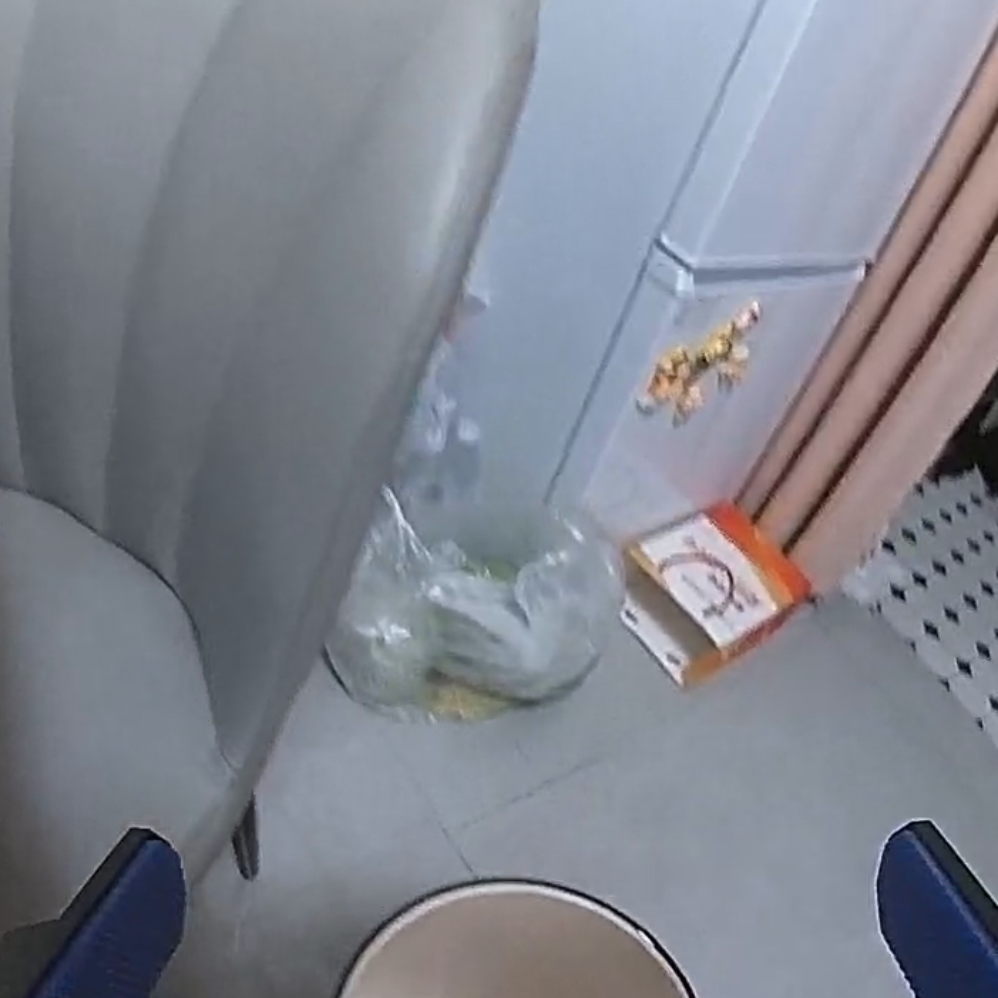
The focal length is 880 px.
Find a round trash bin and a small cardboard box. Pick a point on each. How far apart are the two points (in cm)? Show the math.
Round trash bin: at (554, 967), depth ≈ 59.9 cm
Small cardboard box: at (712, 587), depth ≈ 126.8 cm
Offset in the image plane ≈ 37.8 cm
Depth offset = 126.8 - 59.9 = 66.9 cm
Straight-line distance = √(offset in the image plane² + depth offset²) = √(37.8² + 66.9²) = 76.8 cm
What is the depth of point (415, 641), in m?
1.019
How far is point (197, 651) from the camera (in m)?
0.555
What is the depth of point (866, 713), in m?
1.354
